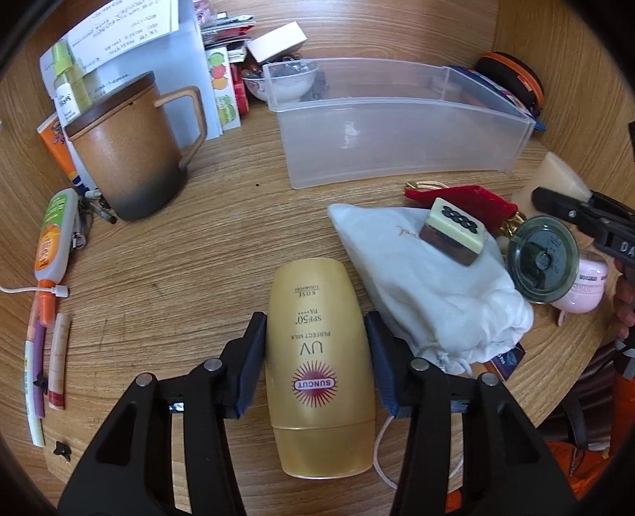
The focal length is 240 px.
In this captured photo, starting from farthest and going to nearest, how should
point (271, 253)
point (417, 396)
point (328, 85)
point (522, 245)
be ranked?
point (328, 85)
point (271, 253)
point (522, 245)
point (417, 396)

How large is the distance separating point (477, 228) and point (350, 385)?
10.2 centimetres

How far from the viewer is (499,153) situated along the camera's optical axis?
7.27 inches

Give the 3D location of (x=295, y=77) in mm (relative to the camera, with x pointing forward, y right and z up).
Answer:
(234, -27, 214)

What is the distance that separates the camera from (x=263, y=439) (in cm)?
9.4

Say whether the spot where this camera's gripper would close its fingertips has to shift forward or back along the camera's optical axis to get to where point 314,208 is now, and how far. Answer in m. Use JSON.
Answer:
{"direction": "forward", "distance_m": 0.046}

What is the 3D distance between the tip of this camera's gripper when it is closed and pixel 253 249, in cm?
6.4

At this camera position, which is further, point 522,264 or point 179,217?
point 179,217

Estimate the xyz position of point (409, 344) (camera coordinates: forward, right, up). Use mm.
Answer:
(92, 38, -36)

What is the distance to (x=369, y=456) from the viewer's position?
0.247ft

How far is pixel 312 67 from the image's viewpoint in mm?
222

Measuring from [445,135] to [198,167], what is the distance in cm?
23.4

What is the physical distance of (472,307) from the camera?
0.08m

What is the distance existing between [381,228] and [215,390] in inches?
3.86

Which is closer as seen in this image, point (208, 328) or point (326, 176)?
point (208, 328)

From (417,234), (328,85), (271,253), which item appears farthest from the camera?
(328,85)

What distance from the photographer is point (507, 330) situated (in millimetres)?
77

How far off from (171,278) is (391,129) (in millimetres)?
187

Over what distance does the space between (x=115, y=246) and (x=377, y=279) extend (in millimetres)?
218

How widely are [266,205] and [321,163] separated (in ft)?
0.17

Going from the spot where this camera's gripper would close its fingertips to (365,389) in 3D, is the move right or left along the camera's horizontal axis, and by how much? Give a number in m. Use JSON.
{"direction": "right", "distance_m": 0.020}

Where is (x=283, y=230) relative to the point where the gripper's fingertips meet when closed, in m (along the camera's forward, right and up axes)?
(0.035, -0.023, 0.053)

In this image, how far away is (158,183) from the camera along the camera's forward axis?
0.541 feet

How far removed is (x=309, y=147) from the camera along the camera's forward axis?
0.15m

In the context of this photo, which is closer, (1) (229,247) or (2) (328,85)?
(1) (229,247)

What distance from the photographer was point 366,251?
0.11 meters

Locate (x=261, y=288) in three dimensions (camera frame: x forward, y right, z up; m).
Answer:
(0.142, -0.033, -0.019)
